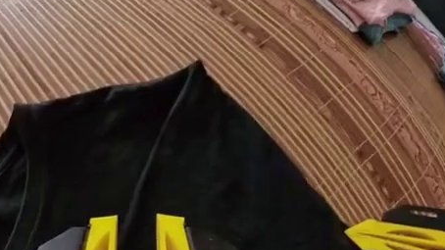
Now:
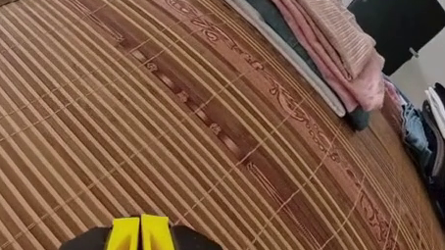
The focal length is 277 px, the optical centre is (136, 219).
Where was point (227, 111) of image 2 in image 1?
[250, 18]
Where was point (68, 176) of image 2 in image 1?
[145, 42]
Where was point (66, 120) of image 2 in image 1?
[145, 18]
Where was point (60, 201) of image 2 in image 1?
[140, 51]
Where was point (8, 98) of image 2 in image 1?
[111, 8]
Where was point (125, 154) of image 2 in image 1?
[180, 35]
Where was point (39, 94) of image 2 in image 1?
[129, 7]
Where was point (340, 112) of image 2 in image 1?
[352, 29]
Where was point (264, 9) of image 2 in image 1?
out of view
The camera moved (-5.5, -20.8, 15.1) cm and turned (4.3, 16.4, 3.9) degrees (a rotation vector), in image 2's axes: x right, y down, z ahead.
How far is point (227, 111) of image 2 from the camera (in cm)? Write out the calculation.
In image 1: (250, 18)
Lens distortion: too large to triangulate
Depth ~ 31.8 cm
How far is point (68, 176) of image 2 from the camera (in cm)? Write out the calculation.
In image 1: (145, 42)
Lens distortion: too large to triangulate
Depth ~ 24.3 cm
